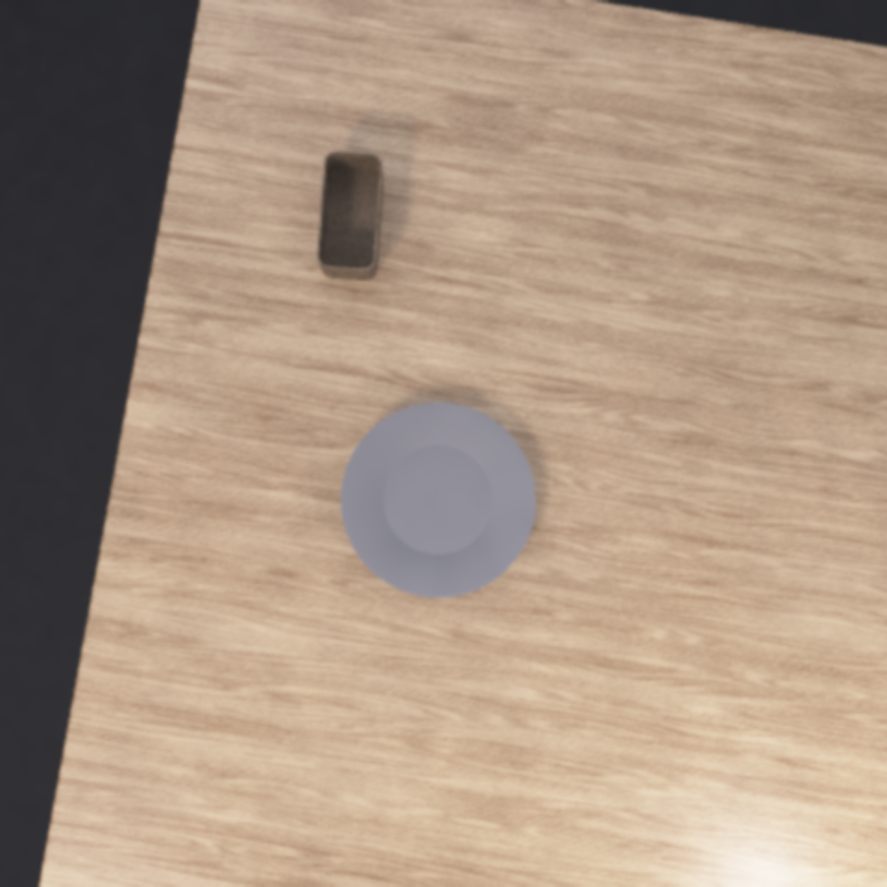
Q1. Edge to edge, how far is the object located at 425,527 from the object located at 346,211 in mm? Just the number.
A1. 124

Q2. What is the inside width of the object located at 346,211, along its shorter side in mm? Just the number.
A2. 48

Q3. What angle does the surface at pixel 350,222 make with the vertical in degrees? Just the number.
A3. 90

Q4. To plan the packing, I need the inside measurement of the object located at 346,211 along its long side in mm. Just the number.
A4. 102

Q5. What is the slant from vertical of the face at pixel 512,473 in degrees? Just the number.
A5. 75

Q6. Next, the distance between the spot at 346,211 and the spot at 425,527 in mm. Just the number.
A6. 301

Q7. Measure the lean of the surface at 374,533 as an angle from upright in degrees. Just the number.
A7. 72

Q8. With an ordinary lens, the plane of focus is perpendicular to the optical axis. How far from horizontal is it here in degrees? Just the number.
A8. 4

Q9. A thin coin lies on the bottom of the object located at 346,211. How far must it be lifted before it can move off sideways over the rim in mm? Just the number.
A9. 40

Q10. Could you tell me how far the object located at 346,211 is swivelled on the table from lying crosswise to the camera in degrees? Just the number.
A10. 86

